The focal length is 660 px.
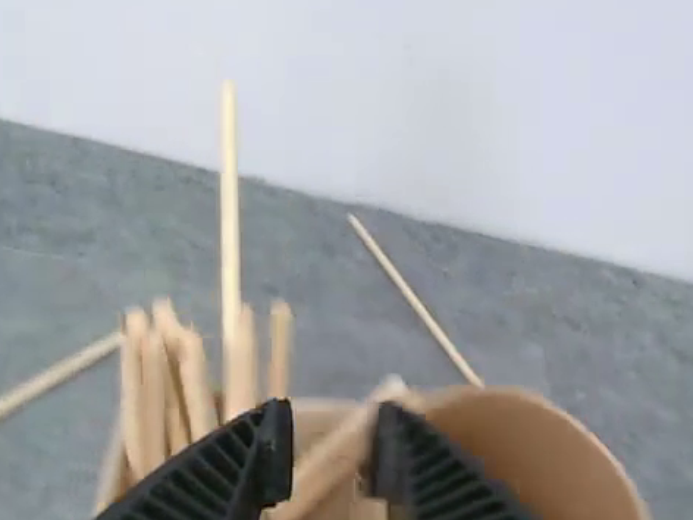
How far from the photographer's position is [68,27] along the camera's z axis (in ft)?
1.429

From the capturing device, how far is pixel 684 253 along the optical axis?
546mm

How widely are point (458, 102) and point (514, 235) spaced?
0.137 metres

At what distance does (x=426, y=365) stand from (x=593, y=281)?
0.158m

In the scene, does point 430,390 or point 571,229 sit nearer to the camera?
point 430,390

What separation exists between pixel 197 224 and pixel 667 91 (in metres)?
0.315

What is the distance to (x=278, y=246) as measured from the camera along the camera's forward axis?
44.9 cm

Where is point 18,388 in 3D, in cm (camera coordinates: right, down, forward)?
(-17.5, 6.8, 34.9)

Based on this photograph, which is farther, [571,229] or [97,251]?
[571,229]

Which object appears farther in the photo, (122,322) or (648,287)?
(648,287)

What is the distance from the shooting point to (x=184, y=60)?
1.476 ft

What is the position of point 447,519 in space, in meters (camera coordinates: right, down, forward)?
(0.014, 0.036, 0.093)

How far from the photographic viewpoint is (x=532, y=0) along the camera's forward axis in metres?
0.400

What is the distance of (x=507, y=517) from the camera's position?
9.3 cm

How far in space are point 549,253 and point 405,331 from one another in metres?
0.143

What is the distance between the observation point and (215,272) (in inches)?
16.65

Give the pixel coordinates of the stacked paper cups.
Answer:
[552,497]

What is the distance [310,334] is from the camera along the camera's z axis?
0.411 metres
